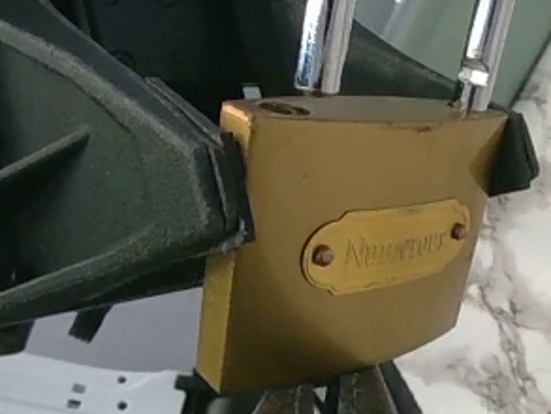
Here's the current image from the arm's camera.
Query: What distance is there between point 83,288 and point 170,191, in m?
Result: It's about 0.033 m.
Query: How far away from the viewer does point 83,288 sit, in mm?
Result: About 131 mm from the camera.
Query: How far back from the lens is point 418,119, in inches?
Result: I'd estimate 4.6 in.
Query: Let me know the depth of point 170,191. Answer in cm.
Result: Depth: 10.8 cm.
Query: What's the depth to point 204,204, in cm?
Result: Depth: 10.2 cm.
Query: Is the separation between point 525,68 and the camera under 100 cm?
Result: Yes
